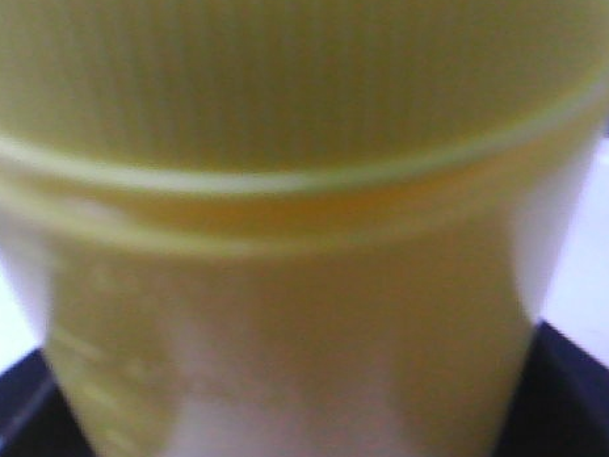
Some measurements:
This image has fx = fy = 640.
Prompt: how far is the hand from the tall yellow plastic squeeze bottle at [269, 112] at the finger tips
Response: 58 millimeters.

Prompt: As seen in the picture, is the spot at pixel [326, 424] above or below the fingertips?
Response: Below.

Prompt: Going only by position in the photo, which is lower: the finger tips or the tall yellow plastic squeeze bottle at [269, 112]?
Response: The finger tips.

